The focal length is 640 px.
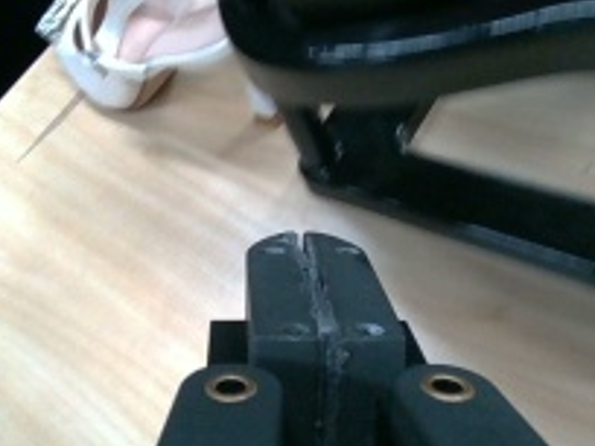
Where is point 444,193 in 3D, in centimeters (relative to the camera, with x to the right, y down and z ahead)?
(5.9, -1.1, 26.2)

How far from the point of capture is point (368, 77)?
17.8 cm

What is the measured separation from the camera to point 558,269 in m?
0.237

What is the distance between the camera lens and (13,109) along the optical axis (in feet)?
1.427

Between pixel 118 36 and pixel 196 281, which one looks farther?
pixel 118 36

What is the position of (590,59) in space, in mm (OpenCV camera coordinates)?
(71, -40, 162)

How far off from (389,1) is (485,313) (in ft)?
0.408

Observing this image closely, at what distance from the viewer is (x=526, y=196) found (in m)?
0.249

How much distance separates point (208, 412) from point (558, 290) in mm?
199

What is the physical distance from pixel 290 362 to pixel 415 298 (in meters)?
0.180

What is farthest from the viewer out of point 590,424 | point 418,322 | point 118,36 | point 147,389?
point 118,36

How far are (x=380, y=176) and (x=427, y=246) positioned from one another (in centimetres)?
3.7

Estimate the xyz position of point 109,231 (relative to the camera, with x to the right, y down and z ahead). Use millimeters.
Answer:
(-101, 5, 333)

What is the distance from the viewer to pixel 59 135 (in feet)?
1.305

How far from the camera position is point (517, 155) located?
10.73 inches

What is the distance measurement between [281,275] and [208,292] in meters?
0.198

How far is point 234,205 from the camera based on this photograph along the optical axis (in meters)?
0.313

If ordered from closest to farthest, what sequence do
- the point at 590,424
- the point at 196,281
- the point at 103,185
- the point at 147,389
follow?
the point at 590,424 → the point at 147,389 → the point at 196,281 → the point at 103,185

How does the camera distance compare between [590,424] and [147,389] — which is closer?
[590,424]

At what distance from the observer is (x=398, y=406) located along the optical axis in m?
0.072

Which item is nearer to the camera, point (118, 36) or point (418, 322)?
point (418, 322)

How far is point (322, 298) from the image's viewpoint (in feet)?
0.293
